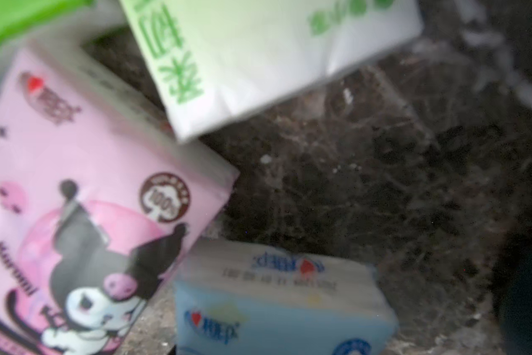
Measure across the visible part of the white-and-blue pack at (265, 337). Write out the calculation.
Real size ≈ 4.7 cm
Opposite edges: (176, 337), (391, 337)
Size in pixels = 391 − 176 = 215 px
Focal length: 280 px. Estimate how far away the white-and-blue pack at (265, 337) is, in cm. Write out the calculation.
Distance = focal length × real size ÷ size in pixels = 280 × 4.7 ÷ 215 = 6.1 cm
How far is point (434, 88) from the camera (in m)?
0.084
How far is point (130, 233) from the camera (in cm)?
6.3
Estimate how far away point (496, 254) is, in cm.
10.0
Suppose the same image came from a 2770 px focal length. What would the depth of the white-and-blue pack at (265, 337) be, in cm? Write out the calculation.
Distance = focal length × real size ÷ size in pixels = 2770 × 4.7 ÷ 215 = 60.6 cm
